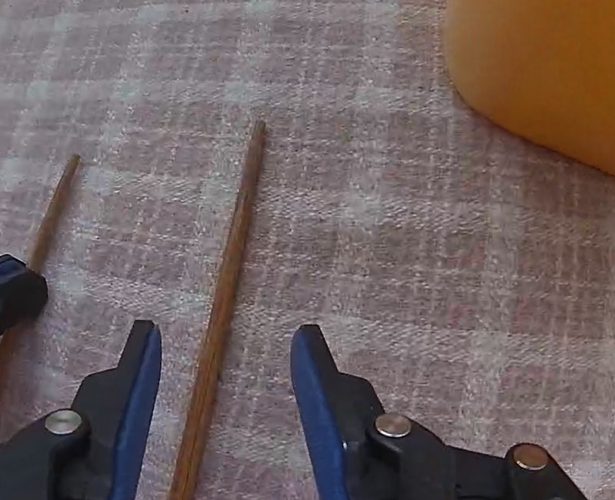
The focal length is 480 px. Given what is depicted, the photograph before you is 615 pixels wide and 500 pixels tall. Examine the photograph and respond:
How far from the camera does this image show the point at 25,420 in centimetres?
14.8

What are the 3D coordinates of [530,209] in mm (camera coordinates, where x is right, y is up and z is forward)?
(74, 12, 143)

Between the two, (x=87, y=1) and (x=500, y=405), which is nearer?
(x=500, y=405)

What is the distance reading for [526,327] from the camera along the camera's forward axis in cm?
13.6

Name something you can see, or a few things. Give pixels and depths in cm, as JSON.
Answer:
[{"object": "red-ended chopstick", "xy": [226, 291], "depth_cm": 15.0}]

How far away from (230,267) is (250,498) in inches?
3.00

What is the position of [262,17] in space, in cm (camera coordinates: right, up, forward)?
(-1.5, 9.1, 16.9)

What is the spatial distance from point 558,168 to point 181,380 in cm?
14.4

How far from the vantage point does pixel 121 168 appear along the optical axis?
163 millimetres

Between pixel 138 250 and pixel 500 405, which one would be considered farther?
pixel 138 250

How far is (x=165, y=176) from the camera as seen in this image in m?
0.160

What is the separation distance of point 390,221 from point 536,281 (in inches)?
2.04

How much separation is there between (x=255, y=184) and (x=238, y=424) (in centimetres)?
7.8

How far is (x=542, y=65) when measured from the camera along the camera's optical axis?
105 mm

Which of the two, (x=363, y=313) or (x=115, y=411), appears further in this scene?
(x=363, y=313)

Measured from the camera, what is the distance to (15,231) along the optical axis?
16.5 centimetres

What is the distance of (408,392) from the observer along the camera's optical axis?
0.450 ft

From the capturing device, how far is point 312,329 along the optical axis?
0.385 ft
